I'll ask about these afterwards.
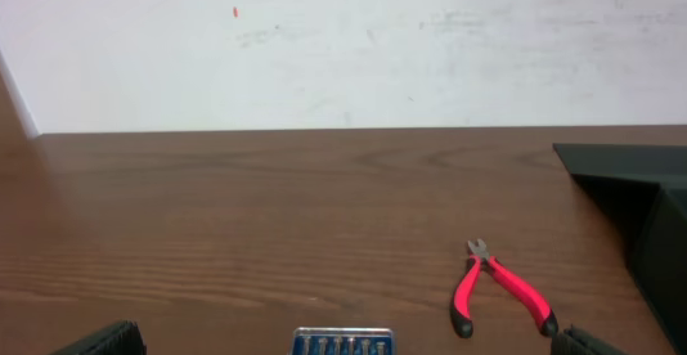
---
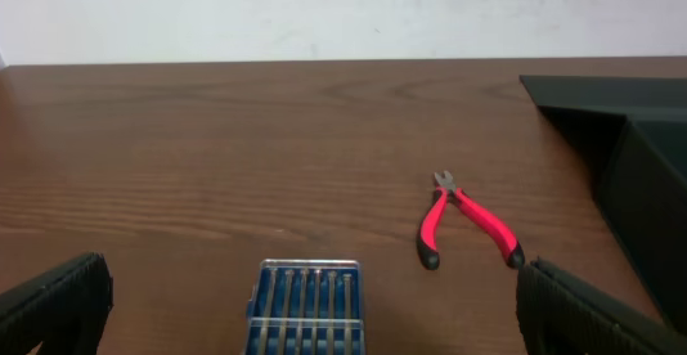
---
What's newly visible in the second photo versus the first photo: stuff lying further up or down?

down

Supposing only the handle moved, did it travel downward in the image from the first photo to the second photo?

no

